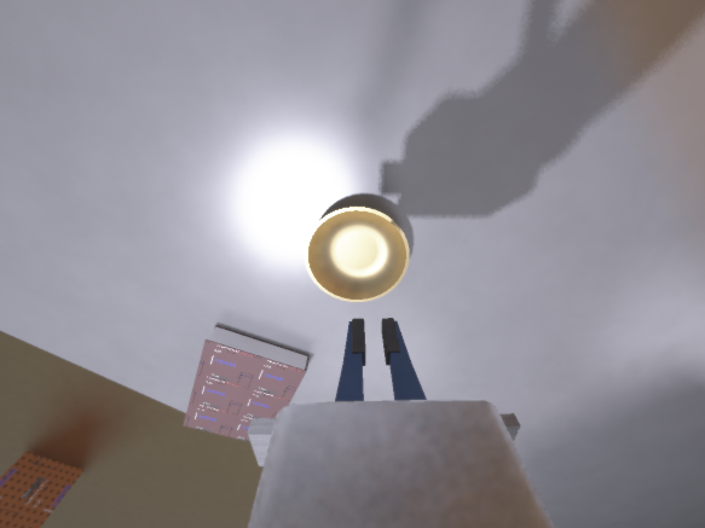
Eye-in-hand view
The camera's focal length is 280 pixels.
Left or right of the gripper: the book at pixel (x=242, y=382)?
The book at pixel (x=242, y=382) lies to the gripper's left.

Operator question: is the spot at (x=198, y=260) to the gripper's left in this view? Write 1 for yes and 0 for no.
1

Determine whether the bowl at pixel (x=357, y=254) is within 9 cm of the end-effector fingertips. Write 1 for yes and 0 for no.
0

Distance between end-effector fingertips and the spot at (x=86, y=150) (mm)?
The Euclidean distance from the gripper fingertips to the spot at (x=86, y=150) is 284 mm.

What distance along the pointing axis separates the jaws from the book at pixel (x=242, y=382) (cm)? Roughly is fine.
Ignoring sideways offset, the book at pixel (x=242, y=382) is ahead of the fingertips along the gripper's pointing direction by 11 cm.

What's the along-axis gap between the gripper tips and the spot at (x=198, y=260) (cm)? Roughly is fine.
Depth-wise, along the approach, the spot at (x=198, y=260) lies in front of the fingers by 13 cm.

